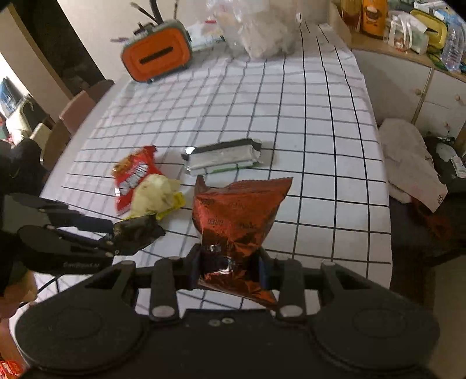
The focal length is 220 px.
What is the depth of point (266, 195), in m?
0.122
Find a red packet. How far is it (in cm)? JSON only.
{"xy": [131, 170], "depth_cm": 33.4}
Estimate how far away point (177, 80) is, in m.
0.510
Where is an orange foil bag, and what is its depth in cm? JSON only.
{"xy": [233, 217], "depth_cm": 12.1}
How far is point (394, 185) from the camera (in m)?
0.504
